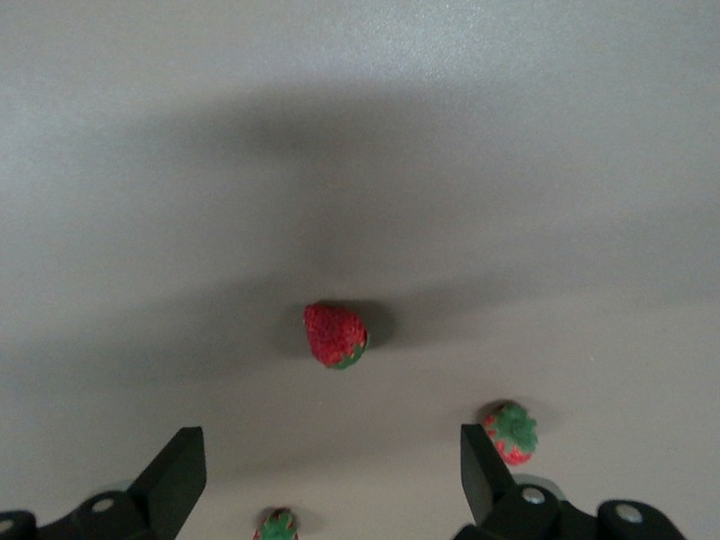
- measured fingertip distance to the strawberry at [335, 331]: 7.6 centimetres
